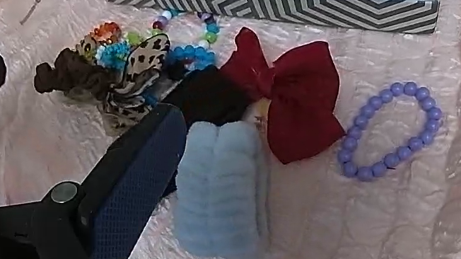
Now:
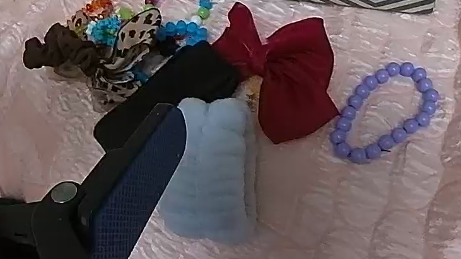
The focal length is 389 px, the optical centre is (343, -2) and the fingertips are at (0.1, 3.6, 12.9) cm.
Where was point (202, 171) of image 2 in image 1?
[212, 191]
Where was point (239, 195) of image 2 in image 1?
[251, 214]
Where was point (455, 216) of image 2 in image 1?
[459, 230]
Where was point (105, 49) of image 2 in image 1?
[114, 73]
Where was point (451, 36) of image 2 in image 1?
[453, 55]
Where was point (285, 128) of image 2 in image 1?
[294, 149]
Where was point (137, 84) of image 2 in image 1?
[148, 108]
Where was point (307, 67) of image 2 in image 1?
[313, 89]
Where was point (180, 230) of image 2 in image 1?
[193, 250]
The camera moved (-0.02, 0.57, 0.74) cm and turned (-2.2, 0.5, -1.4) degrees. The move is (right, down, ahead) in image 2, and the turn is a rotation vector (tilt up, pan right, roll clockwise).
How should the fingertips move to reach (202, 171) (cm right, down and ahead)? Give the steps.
Same point in image 1: (212, 191)
Lens distortion: too large to triangulate
Estimated depth ≈ 17.7 cm
Right of the camera ≈ -7.3 cm
Down from the camera ≈ 8.9 cm
Offset = (right, down, depth) - fingertips = (-7.3, 8.9, 17.7) - (0.1, 3.6, 12.9) = (-7.4, 5.3, 4.8) cm
Between the fingers? no
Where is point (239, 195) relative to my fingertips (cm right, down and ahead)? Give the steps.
Same point in image 1: (251, 214)
Lens distortion: too large to triangulate
Estimated depth ≈ 17.5 cm
Right of the camera ≈ -5.3 cm
Down from the camera ≈ 10.0 cm
Offset = (right, down, depth) - fingertips = (-5.3, 10.0, 17.5) - (0.1, 3.6, 12.9) = (-5.4, 6.4, 4.6) cm
Between the fingers? no
